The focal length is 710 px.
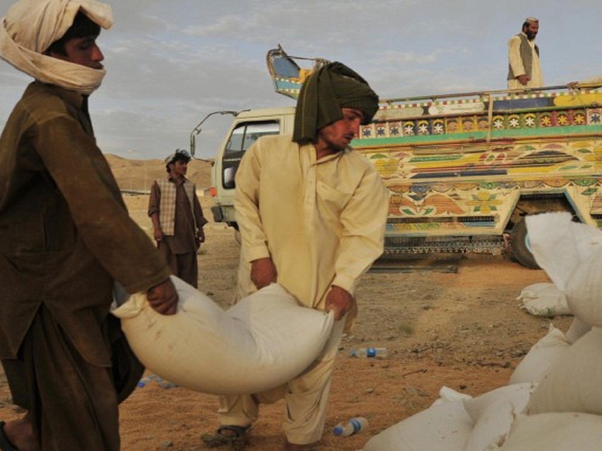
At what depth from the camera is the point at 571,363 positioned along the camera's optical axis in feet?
6.75

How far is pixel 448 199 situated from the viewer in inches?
348

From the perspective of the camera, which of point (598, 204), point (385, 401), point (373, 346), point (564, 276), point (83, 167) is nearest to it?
point (83, 167)

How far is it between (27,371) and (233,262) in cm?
955

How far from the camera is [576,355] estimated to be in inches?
81.0

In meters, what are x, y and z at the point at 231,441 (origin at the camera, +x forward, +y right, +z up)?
(3.00, -0.30, -0.92)

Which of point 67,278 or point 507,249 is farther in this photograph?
point 507,249

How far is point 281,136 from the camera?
9.39ft

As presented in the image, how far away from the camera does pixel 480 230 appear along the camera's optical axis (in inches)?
345

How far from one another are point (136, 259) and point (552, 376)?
4.15 ft

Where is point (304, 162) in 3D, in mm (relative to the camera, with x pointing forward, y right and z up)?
(2770, 15, 248)

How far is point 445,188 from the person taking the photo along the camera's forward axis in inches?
348

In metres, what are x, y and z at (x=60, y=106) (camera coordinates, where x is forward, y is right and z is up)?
(1.82, -0.61, 0.30)

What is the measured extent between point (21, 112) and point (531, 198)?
7761 mm

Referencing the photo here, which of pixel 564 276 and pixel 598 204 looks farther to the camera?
pixel 598 204

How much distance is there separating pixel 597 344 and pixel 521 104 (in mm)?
6910

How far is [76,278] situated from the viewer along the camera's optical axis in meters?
1.86

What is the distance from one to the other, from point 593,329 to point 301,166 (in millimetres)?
1221

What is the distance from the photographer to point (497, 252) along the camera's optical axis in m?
10.9

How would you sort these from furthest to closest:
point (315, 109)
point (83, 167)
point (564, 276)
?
point (315, 109) → point (564, 276) → point (83, 167)

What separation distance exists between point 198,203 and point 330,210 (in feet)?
13.1

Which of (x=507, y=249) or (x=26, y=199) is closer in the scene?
(x=26, y=199)

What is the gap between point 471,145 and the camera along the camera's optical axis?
8.69 meters
